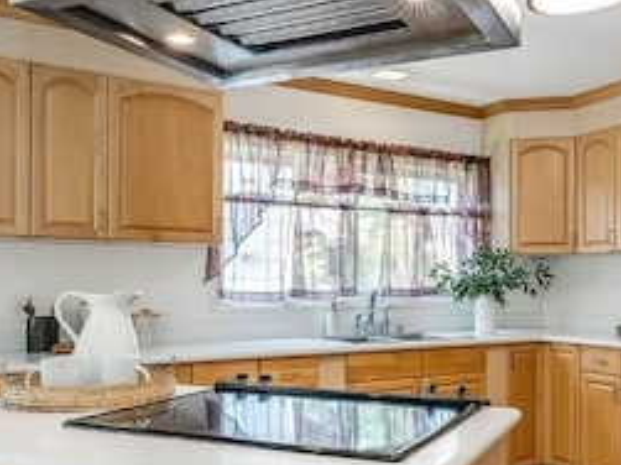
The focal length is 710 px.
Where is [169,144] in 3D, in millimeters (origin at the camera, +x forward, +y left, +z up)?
(3711, 667, 420)

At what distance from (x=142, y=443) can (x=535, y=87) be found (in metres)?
3.79

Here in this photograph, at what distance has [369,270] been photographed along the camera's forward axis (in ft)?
15.0

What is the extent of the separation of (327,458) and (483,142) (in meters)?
4.09

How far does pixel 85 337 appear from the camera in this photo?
196 centimetres

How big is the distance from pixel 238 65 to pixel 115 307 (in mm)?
719

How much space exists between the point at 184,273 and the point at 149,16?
2484 millimetres

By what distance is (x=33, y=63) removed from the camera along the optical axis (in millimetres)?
3456

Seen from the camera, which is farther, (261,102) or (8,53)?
(261,102)

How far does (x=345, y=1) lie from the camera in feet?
5.00

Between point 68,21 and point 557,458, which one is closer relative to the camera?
point 68,21

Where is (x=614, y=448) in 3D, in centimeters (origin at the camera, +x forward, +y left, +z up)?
(370, -171, -121)

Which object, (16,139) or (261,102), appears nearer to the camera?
(16,139)

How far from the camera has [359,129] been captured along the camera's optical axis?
15.2 feet

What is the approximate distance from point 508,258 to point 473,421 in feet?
10.9

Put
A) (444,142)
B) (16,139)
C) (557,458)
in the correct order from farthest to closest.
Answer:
(444,142), (557,458), (16,139)

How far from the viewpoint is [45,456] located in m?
1.39

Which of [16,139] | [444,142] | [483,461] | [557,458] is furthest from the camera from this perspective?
[444,142]

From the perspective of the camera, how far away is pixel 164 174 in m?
3.69

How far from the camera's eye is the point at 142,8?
1.61m

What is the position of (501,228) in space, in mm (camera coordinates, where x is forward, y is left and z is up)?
(4830, -1343, 19)

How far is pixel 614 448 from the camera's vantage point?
370 centimetres

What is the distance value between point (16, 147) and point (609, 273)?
353 cm
